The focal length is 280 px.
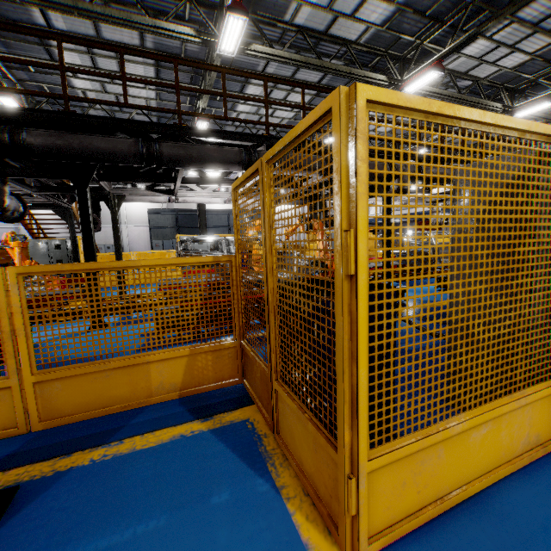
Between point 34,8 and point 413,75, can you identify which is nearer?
point 34,8

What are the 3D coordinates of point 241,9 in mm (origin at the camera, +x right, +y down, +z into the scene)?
(-906, -7099, 7340)

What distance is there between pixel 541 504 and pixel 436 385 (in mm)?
1384

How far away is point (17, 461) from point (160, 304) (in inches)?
213

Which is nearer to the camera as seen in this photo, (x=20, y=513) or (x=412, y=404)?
(x=412, y=404)

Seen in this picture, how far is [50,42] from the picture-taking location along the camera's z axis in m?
10.0

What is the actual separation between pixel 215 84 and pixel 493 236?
14.7 m

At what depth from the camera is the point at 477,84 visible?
13398 millimetres

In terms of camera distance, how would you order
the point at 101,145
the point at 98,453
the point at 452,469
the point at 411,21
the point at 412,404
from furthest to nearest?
the point at 411,21 → the point at 101,145 → the point at 98,453 → the point at 452,469 → the point at 412,404

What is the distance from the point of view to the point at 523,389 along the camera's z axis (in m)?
1.87

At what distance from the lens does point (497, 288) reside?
2.18 meters

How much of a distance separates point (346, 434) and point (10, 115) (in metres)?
7.07

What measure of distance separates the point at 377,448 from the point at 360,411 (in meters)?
0.29

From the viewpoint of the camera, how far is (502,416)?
1.80 m

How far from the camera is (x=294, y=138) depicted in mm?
1565

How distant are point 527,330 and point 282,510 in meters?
2.10

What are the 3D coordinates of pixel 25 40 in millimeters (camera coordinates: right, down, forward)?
(-8936, -8413, 9844)

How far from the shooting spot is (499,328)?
7.16 feet

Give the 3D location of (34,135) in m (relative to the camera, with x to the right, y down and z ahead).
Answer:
(-4.00, -2.32, 4.57)

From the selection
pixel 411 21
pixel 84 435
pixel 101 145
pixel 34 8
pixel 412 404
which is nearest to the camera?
pixel 412 404

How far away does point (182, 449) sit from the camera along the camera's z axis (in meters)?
2.20

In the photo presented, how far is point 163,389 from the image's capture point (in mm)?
2906

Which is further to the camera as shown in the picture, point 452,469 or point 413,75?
point 413,75
